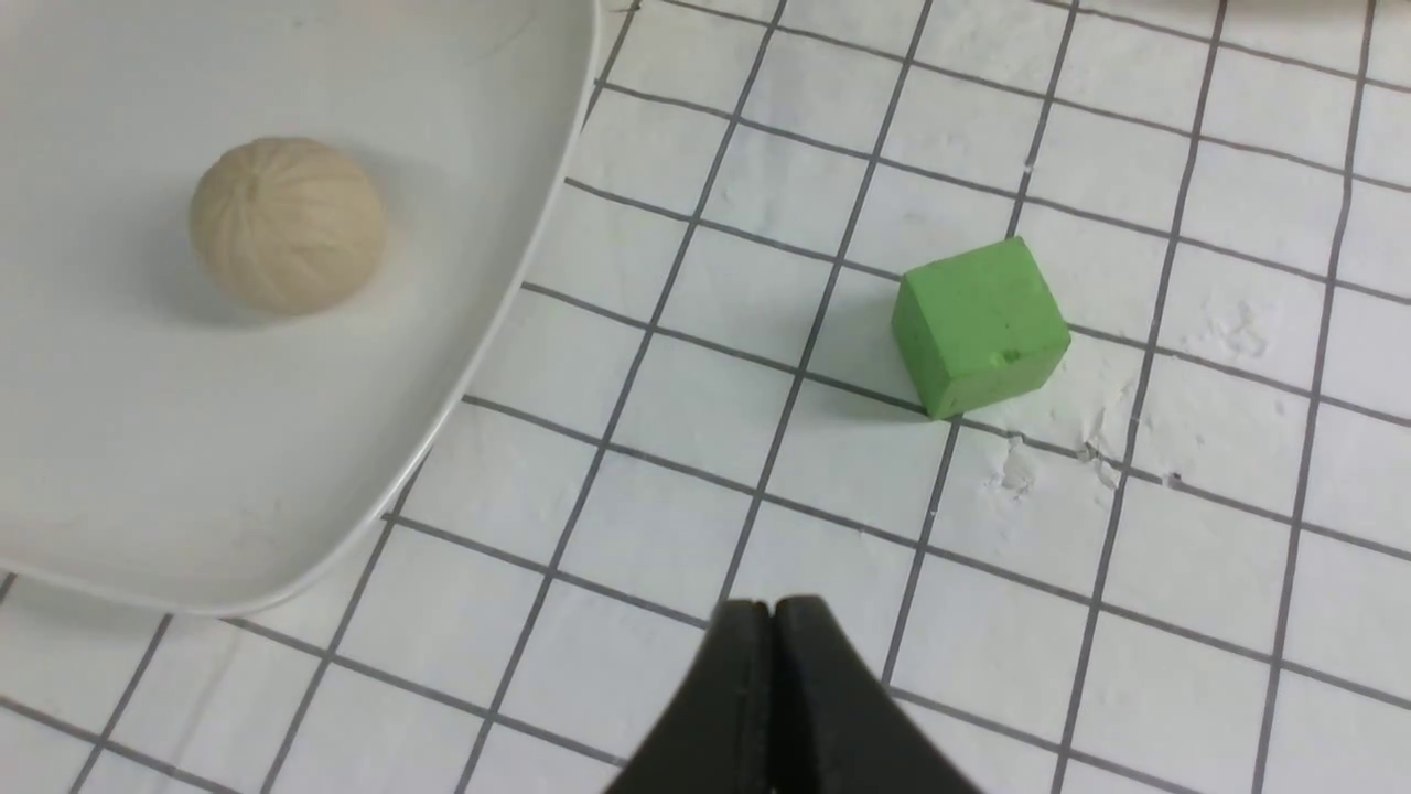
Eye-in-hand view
> gripper aperture needed for the green cube?
[a] 3 inches
[b] 2 inches
[c] 1 inch
b
> Can you tell how far the plate is from the camera?
[a] 11 inches
[b] 48 inches
[c] 23 inches
a
> What distance separates the green cube from the camera?
[a] 1 inch
[b] 3 inches
[c] 10 inches
[d] 5 inches
c
